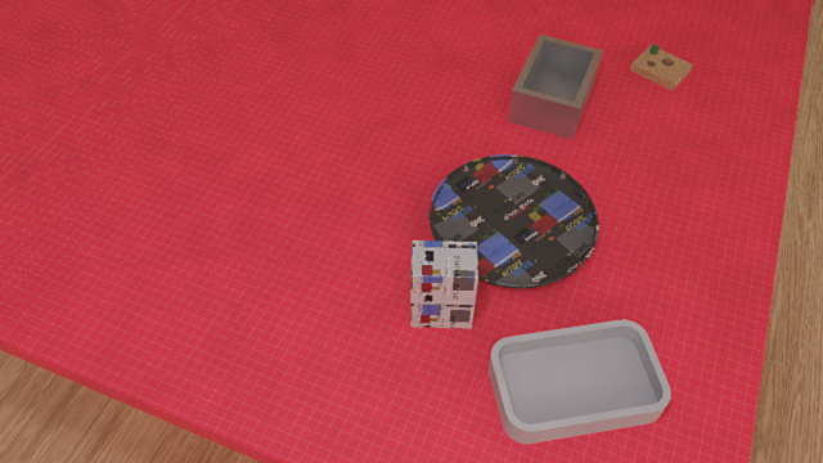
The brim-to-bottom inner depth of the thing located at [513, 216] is 1.1cm.
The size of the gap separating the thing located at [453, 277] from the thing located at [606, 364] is 3.6cm.
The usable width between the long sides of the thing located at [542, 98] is 6.3cm.
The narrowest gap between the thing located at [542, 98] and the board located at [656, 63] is 5.4cm.
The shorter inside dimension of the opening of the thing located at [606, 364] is 8.0cm.
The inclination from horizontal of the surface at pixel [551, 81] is 0°.
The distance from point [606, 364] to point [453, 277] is 17.4cm.
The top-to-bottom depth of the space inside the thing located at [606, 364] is 2.1cm.
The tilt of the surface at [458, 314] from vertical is 0°.
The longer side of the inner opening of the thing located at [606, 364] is 13.7cm.
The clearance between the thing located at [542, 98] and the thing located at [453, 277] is 25.3cm.
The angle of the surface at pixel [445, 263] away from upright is 90°.
